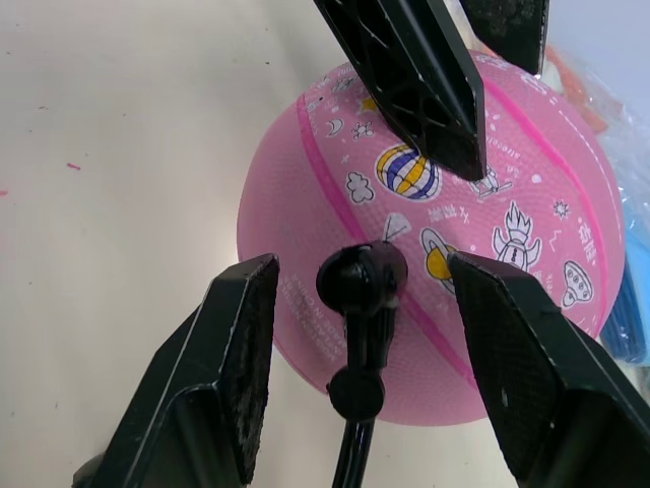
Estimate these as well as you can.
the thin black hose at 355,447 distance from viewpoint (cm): 10.2
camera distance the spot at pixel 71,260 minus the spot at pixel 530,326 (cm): 12.5
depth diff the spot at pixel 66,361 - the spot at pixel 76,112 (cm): -4.5
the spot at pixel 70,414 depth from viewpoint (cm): 16.8
